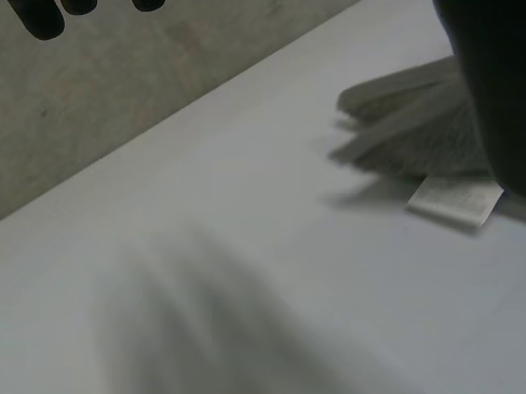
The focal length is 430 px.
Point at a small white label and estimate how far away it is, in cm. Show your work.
Pixel: (464, 201)
Endpoints: (421, 185), (492, 207)
Span in the image = √((492 − 421)² + (207 − 185)²) = 74 px
Physical span ≈ 4.1 cm
Distance from the camera = focal length × physical span ÷ span in the image = 430 × 4.1 ÷ 74 = 23.8 cm
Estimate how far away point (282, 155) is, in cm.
38.9
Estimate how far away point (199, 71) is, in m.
0.691
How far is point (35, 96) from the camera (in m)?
0.590
